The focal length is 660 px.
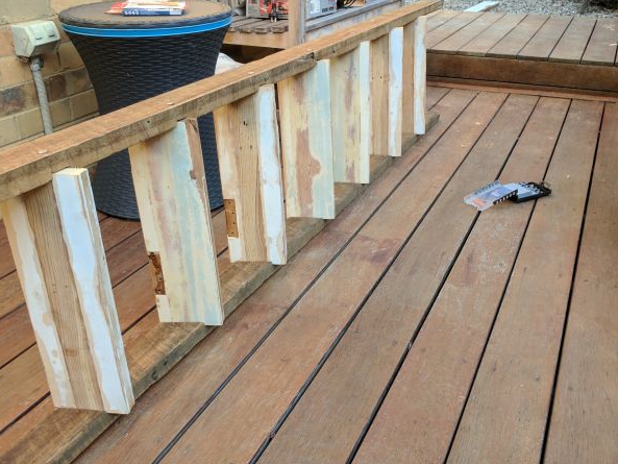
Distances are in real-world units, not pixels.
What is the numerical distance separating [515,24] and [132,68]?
128 inches

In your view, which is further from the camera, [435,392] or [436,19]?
[436,19]

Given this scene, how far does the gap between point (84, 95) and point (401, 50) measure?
4.21ft

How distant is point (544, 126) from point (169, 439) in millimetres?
2547

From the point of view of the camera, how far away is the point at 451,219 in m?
2.27

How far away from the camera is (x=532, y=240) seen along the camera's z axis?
6.96 ft

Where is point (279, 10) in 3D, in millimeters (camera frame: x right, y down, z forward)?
(-151, -1124, 3387)

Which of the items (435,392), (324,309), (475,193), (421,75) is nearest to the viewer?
(435,392)

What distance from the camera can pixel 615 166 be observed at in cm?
272

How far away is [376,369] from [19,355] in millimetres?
884

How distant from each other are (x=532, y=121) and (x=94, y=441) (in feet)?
8.84

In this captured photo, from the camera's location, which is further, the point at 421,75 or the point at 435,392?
the point at 421,75

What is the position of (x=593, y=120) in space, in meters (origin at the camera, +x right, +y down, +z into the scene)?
(1.39, -0.54, 3.30)

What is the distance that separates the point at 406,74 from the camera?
291 centimetres

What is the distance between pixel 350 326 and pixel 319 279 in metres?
0.25

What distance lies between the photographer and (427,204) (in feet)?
7.82

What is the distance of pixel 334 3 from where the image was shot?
3503 millimetres

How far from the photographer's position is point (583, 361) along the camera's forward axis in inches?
61.0

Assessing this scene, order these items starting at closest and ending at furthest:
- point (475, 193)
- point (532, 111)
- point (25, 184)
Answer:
point (25, 184) → point (475, 193) → point (532, 111)

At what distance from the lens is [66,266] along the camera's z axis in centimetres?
118

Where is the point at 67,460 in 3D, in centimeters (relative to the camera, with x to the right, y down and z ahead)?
(-47, 44, 124)

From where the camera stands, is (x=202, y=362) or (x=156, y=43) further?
(x=156, y=43)

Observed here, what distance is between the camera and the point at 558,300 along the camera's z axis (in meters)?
1.79
